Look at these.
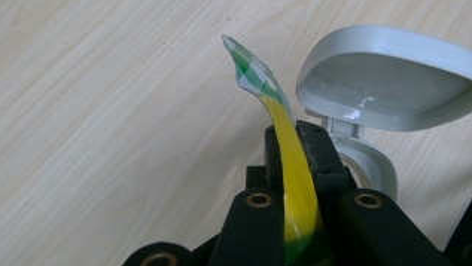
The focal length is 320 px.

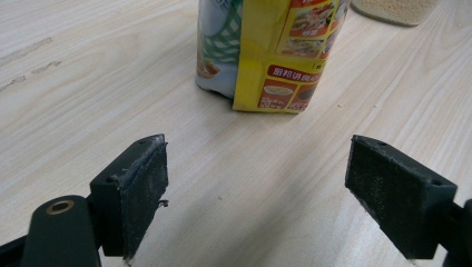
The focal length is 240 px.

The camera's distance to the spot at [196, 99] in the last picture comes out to 16.2 cm.
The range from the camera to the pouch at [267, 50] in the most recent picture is 11.5 cm.
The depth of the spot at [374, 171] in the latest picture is 8.2 cm.
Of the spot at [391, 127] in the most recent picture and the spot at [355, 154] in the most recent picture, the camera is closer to the spot at [355, 154] in the most recent picture.
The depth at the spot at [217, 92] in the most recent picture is 15.6 cm.
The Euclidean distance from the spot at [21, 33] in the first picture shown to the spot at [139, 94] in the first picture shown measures 11.4 cm.
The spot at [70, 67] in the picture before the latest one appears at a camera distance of 28.9 cm.
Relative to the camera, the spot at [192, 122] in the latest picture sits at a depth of 15.3 cm.
